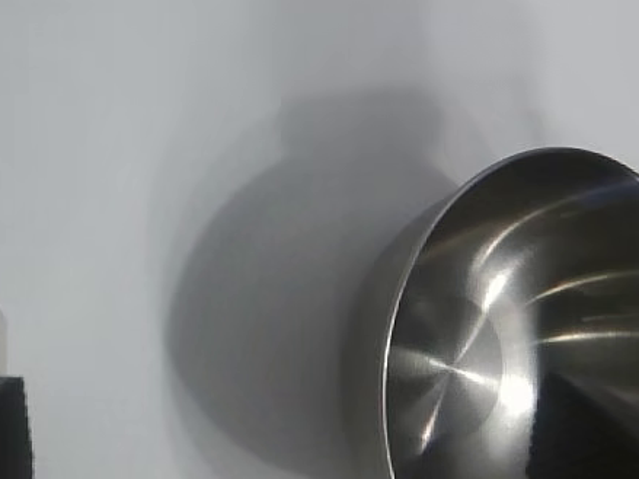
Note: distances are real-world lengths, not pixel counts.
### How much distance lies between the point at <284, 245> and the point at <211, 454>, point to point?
10.7cm

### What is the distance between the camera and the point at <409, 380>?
38.2cm

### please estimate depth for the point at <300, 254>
38.2cm

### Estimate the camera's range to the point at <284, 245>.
37.8cm

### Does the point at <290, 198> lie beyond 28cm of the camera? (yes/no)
yes

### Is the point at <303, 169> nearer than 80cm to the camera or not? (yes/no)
yes

